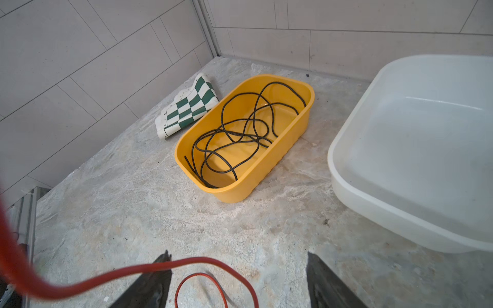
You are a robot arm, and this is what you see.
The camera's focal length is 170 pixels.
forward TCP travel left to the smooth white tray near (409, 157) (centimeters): 16
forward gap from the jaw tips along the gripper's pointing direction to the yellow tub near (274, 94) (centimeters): 33
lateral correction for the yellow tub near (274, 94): right
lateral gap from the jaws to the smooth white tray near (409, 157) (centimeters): right: 24
